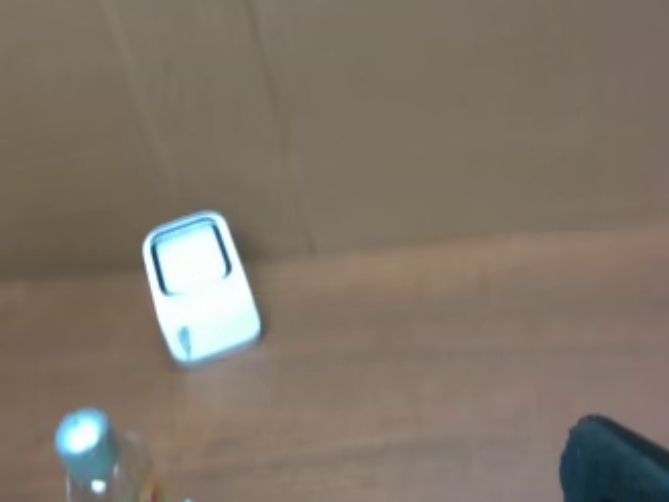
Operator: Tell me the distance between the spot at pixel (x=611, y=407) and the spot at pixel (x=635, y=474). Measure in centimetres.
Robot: About 45.8 cm.
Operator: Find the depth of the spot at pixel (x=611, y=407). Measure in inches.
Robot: About 19.9 in.
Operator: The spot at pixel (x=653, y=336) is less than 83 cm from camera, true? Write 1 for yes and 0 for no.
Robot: 1
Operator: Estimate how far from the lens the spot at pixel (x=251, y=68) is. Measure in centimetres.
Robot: About 62.4 cm.
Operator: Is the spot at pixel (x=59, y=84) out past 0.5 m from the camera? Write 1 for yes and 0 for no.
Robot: 1
